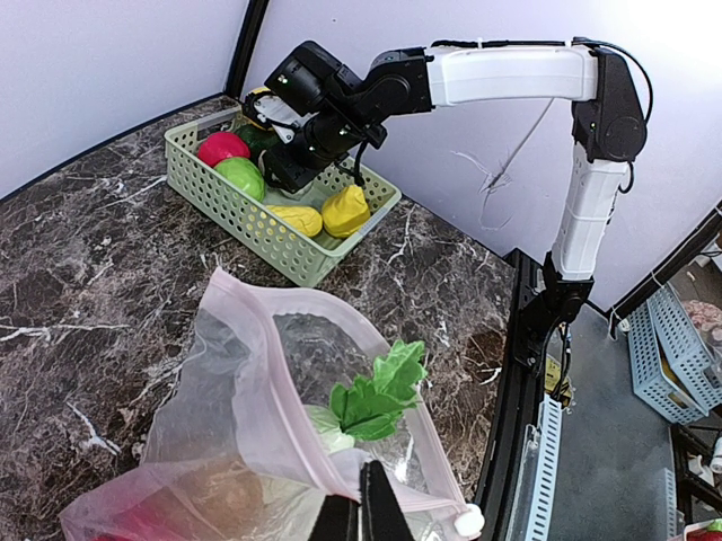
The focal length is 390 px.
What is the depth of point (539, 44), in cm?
32.7
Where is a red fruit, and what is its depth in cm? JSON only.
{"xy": [223, 145], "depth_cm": 50.4}
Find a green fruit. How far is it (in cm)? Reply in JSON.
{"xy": [239, 171], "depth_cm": 46.9}
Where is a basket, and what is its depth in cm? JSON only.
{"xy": [305, 259], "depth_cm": 44.8}
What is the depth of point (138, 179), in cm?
49.3
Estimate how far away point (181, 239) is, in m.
0.459
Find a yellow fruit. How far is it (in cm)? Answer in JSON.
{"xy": [344, 211], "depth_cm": 52.7}
